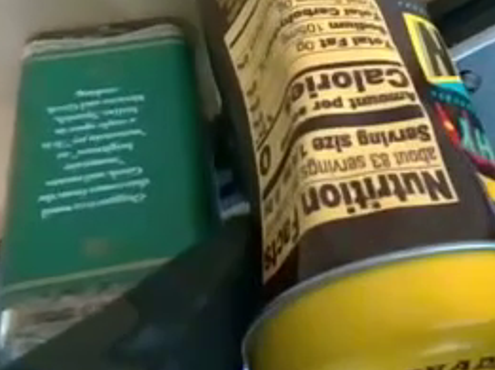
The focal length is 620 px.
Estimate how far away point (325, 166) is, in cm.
9.1
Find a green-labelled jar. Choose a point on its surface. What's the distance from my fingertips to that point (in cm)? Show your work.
Where the fingertips would meet: pixel (391, 247), depth ≈ 10.9 cm
Green-labelled jar: pixel (93, 173), depth ≈ 13.0 cm
Ahead = object depth - fingertip depth = 13.0 - 10.9 = 2.1 cm
Right of the fingertips ≈ -6.1 cm
Down from the fingertips ≈ -1.2 cm
Straight-line distance = √(ahead² + right² + down²) = √(2.1² + (-6.1)² + (-1.2)²) = 6.6 cm
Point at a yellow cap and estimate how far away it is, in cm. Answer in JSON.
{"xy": [404, 353], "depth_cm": 7.3}
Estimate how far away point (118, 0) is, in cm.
15.5
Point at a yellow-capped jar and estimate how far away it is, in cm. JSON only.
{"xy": [346, 164], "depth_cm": 9.1}
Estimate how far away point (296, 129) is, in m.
0.097
